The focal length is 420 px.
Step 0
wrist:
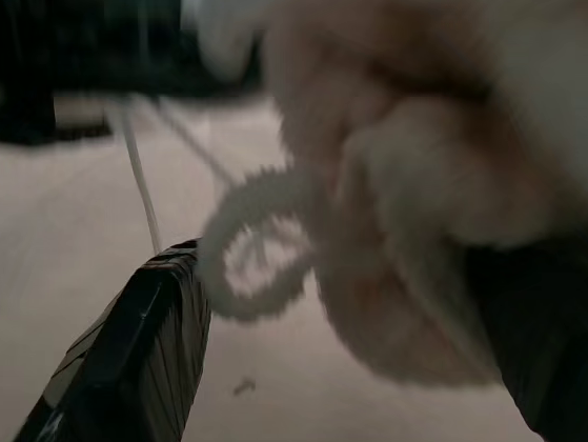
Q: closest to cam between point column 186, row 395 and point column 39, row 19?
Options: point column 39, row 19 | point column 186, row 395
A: point column 186, row 395
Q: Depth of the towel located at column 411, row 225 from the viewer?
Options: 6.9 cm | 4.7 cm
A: 6.9 cm
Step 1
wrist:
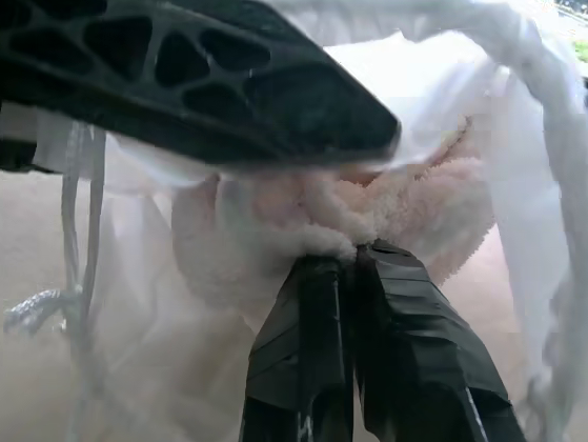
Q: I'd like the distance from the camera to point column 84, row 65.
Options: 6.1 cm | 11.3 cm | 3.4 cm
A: 6.1 cm
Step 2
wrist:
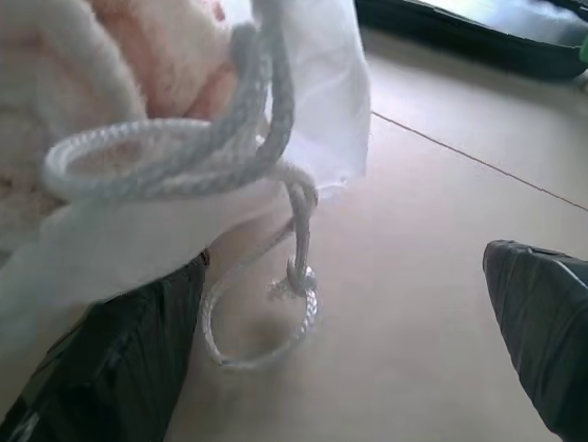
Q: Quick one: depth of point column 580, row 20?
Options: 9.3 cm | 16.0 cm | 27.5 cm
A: 27.5 cm
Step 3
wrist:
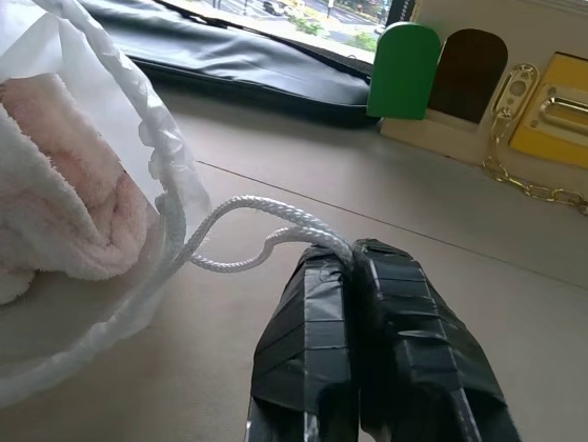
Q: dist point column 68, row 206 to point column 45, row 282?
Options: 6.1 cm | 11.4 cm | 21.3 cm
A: 6.1 cm
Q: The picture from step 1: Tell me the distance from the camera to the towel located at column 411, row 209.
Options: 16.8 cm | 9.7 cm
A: 9.7 cm
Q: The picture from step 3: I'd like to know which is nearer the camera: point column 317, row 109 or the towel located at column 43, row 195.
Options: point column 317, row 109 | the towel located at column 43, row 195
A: the towel located at column 43, row 195
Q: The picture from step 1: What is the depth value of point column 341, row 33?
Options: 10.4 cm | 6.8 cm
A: 6.8 cm
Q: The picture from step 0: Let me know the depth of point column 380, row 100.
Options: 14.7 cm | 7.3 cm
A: 7.3 cm
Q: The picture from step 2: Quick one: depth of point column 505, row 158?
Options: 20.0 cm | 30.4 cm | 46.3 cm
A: 20.0 cm
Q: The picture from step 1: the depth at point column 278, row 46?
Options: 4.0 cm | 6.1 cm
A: 6.1 cm
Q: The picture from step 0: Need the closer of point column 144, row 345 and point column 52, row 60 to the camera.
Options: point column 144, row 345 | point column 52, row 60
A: point column 144, row 345
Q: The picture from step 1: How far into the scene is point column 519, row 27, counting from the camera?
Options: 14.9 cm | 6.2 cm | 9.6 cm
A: 6.2 cm
